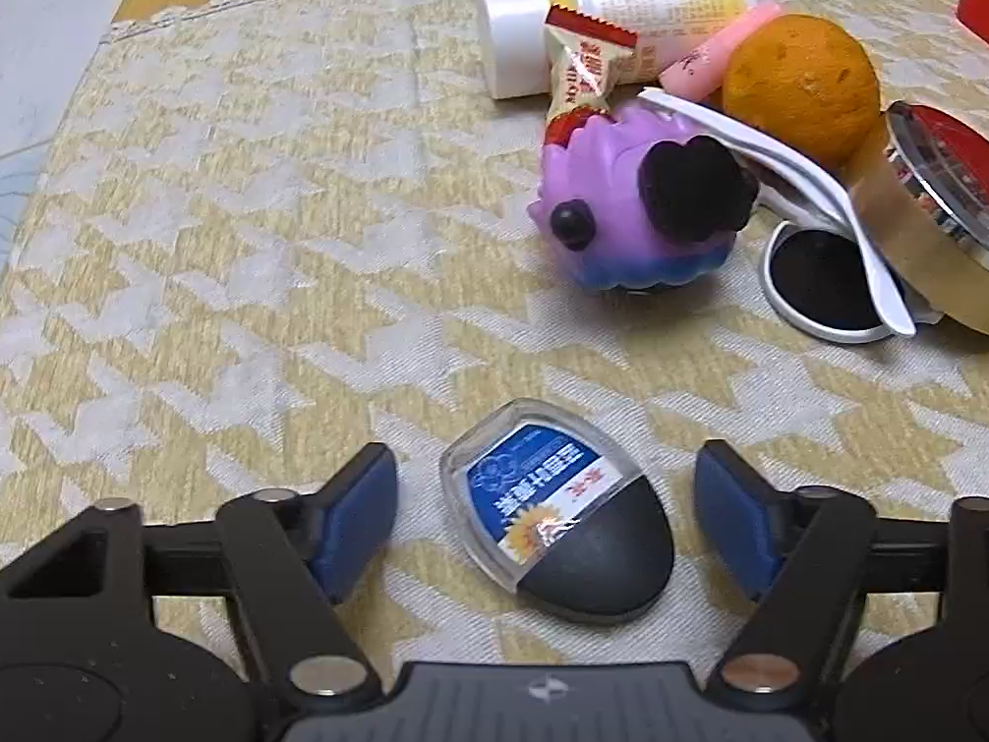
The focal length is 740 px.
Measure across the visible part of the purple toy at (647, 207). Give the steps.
Actual span ≈ 4.9 cm
Edge pixels: (591, 117), (692, 278)
Span in the image = √((692 - 591)² + (278 - 117)²) = 190 px
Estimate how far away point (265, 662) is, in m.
0.06
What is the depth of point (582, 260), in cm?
18.2
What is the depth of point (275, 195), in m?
0.24
